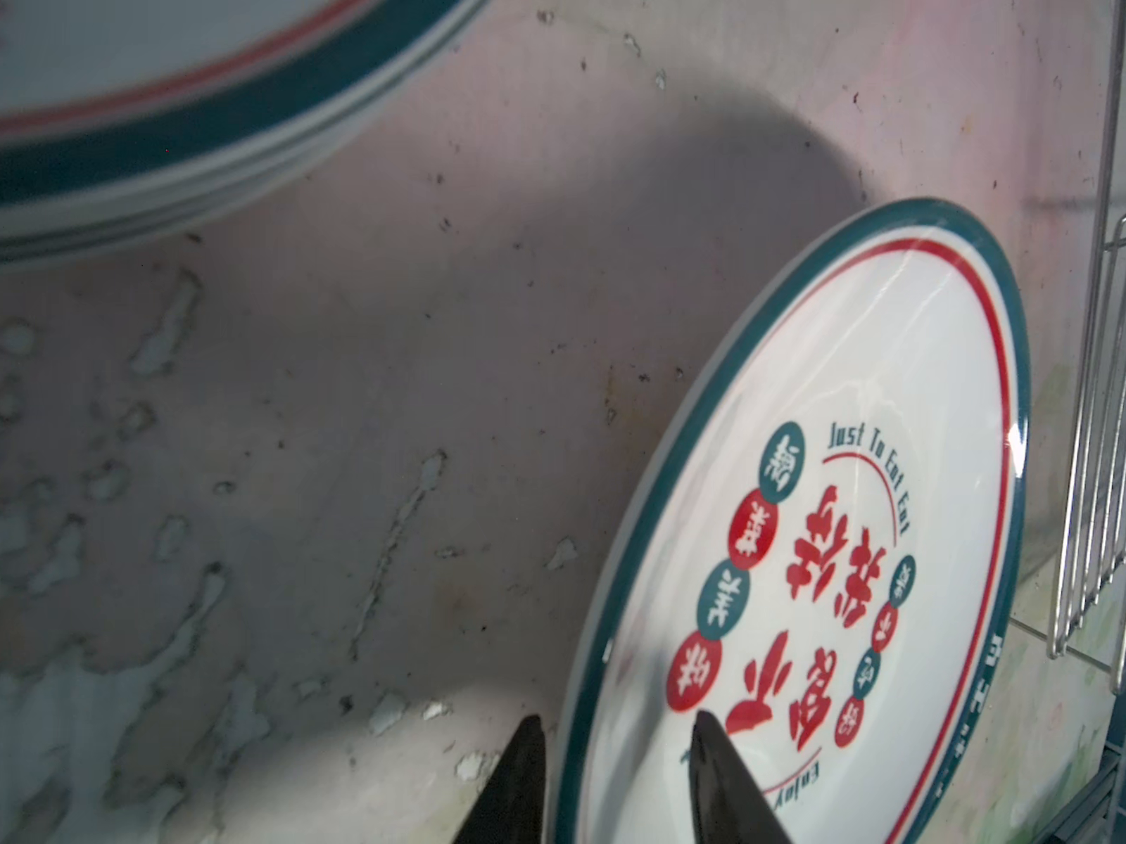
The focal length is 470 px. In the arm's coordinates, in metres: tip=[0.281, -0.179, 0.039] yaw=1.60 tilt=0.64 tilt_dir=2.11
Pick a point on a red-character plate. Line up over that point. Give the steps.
Red-character plate: at (834, 547)
Where the gripper would land: (606, 731)
Error right in the image ≈ 0.088 m
Error up in the image ≈ 0.016 m
Image right, in the arm's axes = (cos(yaw), sin(yaw)) = (cos(1.60), sin(1.60)) = (-0.029, 1.000)
Image up, in the arm's axes = (-sin(yaw), cos(yaw)) = (-1.000, -0.029)
Move = error right * image right + error up * image up = 0.088 * (-0.029, 1.000) + 0.016 * (-1.000, -0.029) = (-0.019, 0.088) m
New position = tip + move = (0.281, -0.179) + (-0.019, 0.088) = (0.262, -0.091) m
Length of the move = sqrt((-0.019)^2 + 0.088^2) = 0.090 m
Already lined up (within 0.02 m)? 0.090 >= 0.02, so no
